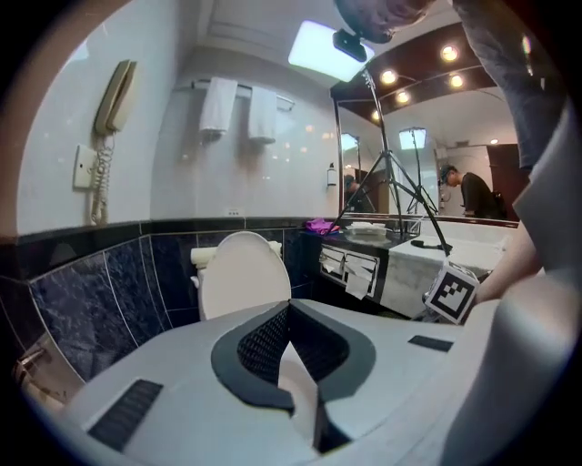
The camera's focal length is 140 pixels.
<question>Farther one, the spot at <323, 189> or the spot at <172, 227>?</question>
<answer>spot at <323, 189></answer>
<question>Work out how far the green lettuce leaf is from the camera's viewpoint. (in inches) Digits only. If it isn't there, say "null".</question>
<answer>null</answer>
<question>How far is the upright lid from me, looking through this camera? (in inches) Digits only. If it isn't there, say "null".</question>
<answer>19.9</answer>
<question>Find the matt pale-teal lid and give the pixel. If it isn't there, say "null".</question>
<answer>null</answer>
